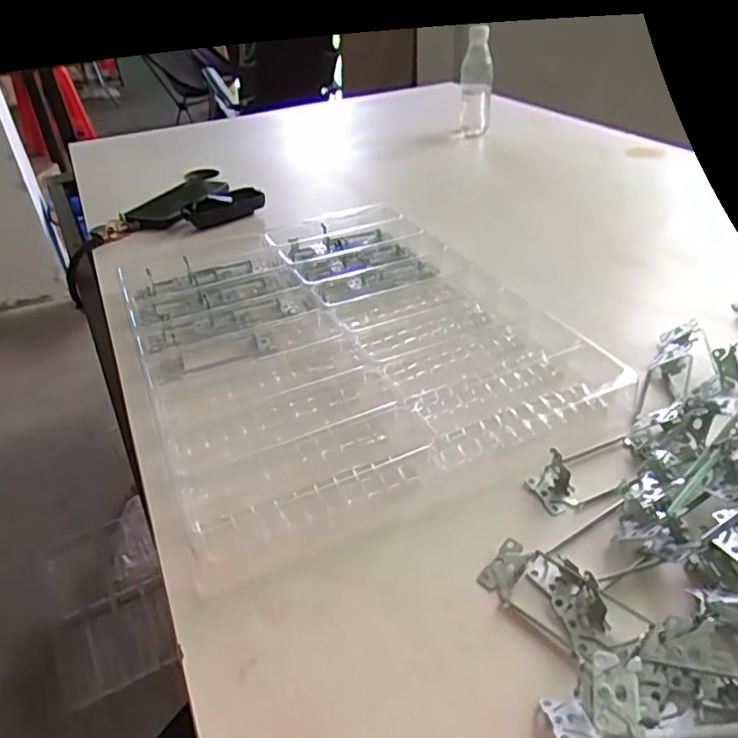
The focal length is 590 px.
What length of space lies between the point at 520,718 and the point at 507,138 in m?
0.956

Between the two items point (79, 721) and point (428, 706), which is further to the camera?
point (79, 721)

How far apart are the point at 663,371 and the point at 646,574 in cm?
19.9

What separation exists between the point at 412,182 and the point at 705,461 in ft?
2.471

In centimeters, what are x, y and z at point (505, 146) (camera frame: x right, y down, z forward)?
(24.1, -39.4, 104.0)

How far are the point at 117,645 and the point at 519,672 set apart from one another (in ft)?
3.284

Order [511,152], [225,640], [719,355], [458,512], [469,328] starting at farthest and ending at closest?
[511,152] > [469,328] > [719,355] > [458,512] > [225,640]

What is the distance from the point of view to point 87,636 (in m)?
1.075

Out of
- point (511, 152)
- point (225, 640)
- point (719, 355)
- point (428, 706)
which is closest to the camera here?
point (428, 706)

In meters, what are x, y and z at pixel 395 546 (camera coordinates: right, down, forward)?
(0.017, 0.111, 0.368)

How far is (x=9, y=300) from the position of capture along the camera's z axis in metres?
2.055

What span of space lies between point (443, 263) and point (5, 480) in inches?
53.63

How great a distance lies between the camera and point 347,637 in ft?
1.049

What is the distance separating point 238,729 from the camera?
11.35 inches

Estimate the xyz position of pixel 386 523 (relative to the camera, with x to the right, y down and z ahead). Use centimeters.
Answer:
(1.1, 10.0, 38.2)

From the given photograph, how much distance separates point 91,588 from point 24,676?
0.175 meters

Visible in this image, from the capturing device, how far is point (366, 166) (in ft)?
3.223

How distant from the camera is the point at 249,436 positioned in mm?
454

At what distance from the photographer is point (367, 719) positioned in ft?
0.941

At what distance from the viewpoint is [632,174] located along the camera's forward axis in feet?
2.922

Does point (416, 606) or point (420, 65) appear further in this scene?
point (420, 65)

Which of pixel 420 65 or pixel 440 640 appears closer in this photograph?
pixel 440 640

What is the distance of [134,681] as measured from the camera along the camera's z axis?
100.4cm
